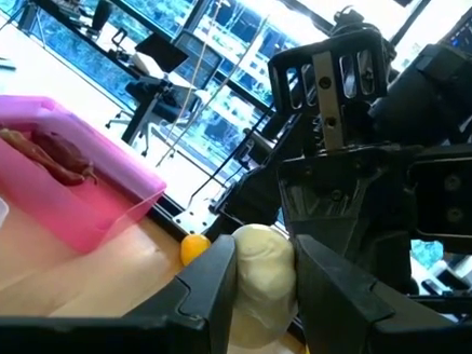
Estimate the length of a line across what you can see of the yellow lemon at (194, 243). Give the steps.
Actual span ~ 4.6 cm
Endpoints: (180, 256), (204, 236)
Span in pixels = sqrt((204 - 180)**2 + (256 - 236)**2) = 31 px
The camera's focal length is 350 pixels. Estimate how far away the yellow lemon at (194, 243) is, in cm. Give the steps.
Distance = focal length * actual span / span in pixels = 350 * 4.6 / 31 = 51.9 cm
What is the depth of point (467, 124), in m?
0.225
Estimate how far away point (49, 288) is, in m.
0.360
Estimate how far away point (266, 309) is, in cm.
10.2
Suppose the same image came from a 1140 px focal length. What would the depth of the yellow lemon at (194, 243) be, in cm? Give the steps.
Distance = focal length * actual span / span in pixels = 1140 * 4.6 / 31 = 169.2 cm
